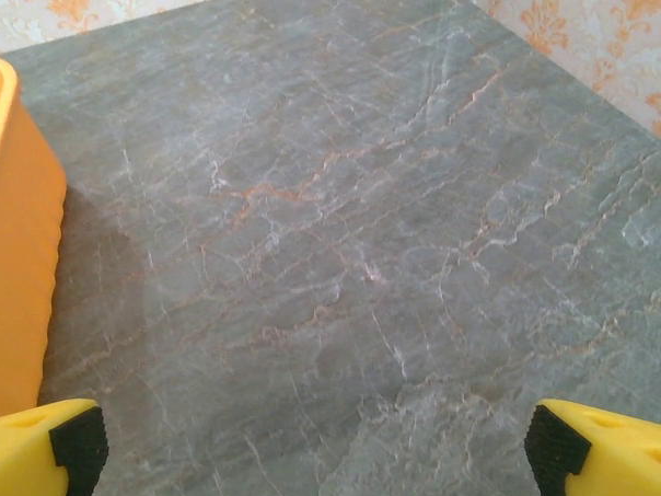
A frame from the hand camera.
State whether the orange tub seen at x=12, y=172 appears left or right of the gripper. Reply in plain English.
Answer:
left
Tell me the along-axis distance from the gripper's tips to the orange tub. (Unit: inches) Reply in plain English.
Answer:
Still 4.1 in.
Gripper frame: the orange tub's up/down offset from the tool axis, in inches? Reply in plain English.
Answer:
Nudge it 1.1 in up.
